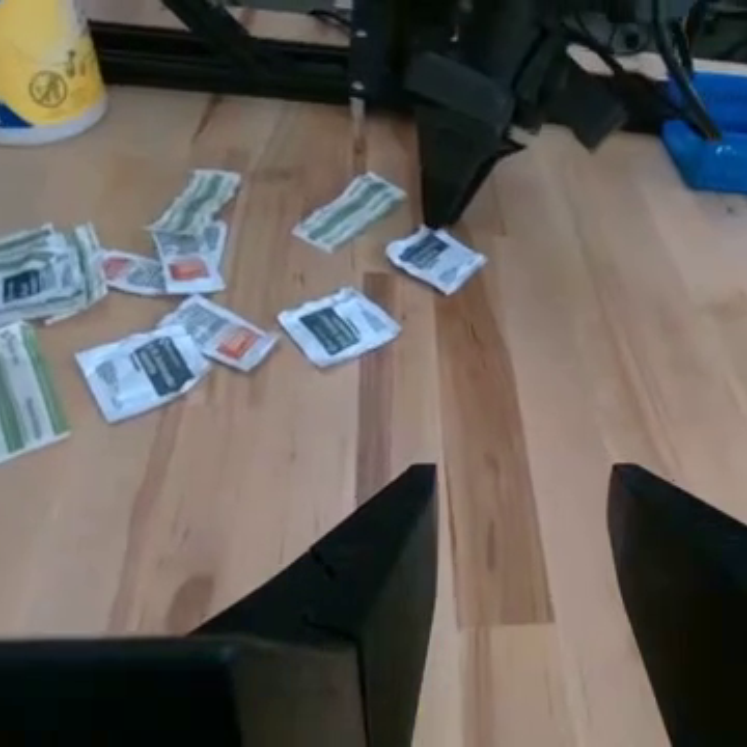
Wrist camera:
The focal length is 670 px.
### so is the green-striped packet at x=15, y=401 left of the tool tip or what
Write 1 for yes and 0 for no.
1

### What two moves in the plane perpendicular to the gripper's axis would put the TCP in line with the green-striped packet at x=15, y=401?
left by 232 mm and down by 72 mm

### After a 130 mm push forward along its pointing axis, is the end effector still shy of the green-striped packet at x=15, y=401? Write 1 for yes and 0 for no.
1

